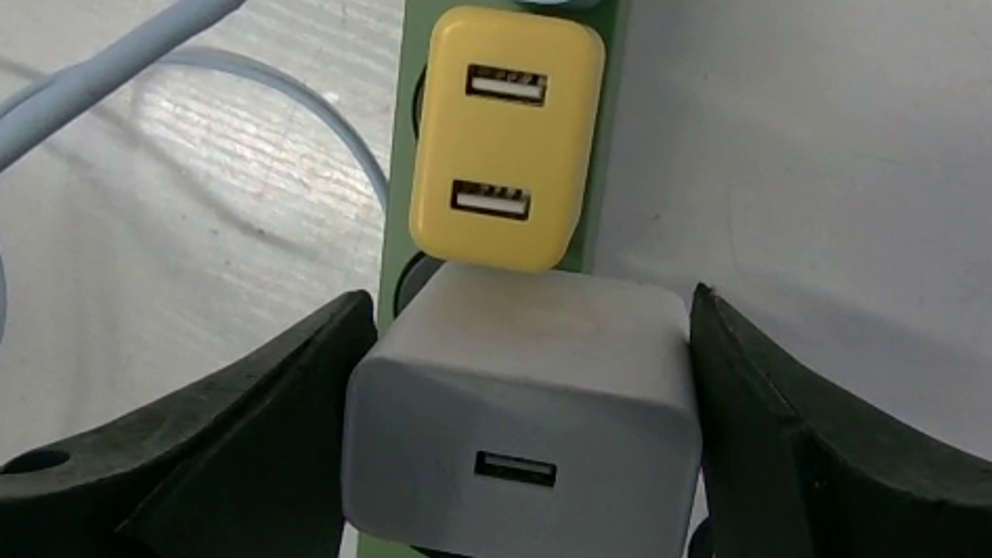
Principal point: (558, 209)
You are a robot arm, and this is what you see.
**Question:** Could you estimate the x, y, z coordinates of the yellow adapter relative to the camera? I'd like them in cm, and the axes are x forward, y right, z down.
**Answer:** 12.7, -0.7, -2.0

